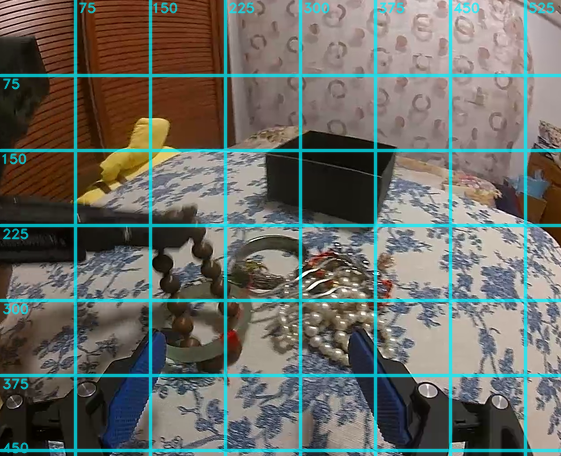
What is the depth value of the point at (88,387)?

58 mm.

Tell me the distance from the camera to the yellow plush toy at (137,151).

631 mm.

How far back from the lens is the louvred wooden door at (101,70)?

664 mm.

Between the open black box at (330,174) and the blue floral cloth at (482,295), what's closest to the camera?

The blue floral cloth.

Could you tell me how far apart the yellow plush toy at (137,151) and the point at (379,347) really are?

697 mm.

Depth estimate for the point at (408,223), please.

287 mm.

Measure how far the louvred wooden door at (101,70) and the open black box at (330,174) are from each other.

881 mm.

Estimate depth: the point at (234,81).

2143 mm.

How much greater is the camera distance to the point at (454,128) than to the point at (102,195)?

1118 mm.

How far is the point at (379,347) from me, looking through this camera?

162 mm.

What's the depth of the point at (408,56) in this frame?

1568 mm.

